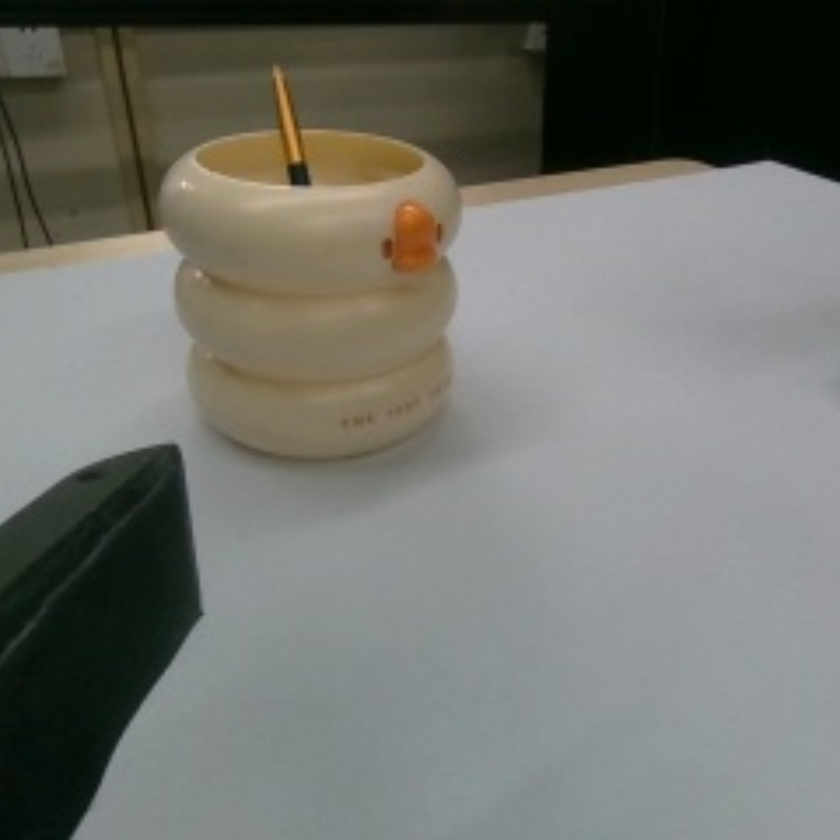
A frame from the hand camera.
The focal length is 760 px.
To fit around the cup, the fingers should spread 3.8 inches.
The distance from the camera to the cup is 9.5 inches.
